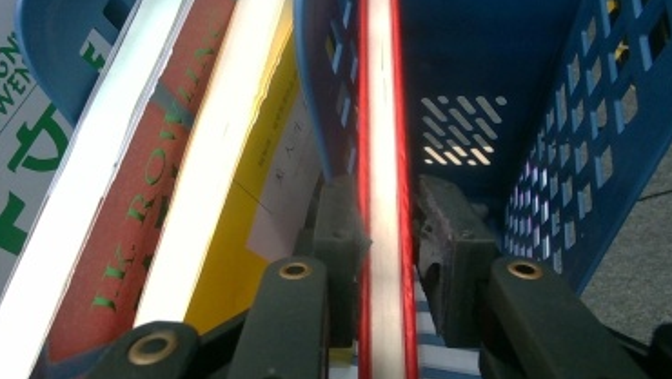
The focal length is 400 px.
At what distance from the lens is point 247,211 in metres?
0.14

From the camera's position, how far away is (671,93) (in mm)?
83

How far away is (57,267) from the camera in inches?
4.08

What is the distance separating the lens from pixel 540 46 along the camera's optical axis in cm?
17.7

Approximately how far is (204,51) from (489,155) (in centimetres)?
20.7

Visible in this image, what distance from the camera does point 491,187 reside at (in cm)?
31.8

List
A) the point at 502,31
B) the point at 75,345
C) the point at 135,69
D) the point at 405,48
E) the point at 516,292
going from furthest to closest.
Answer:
1. the point at 405,48
2. the point at 502,31
3. the point at 135,69
4. the point at 75,345
5. the point at 516,292

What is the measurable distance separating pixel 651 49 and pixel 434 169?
8.42 inches

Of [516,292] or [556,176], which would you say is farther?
[556,176]

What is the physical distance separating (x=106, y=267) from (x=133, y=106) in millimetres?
49

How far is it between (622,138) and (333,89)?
82mm

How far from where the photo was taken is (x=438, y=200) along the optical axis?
0.09 metres

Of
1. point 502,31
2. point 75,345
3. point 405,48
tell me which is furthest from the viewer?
point 405,48

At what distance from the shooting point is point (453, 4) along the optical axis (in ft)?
0.55

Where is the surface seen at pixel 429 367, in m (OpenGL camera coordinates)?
(0.070, -0.132, -0.294)

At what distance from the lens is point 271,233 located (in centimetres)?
15.7

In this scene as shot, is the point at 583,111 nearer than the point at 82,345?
No

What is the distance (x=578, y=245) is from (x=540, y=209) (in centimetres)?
6.5

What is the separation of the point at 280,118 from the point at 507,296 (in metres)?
0.11

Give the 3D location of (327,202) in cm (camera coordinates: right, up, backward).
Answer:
(-0.2, -0.3, -9.0)

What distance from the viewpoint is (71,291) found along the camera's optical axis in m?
0.10

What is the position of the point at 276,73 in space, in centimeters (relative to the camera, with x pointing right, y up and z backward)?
(-2.2, 4.4, -14.8)

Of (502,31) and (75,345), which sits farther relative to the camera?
(502,31)
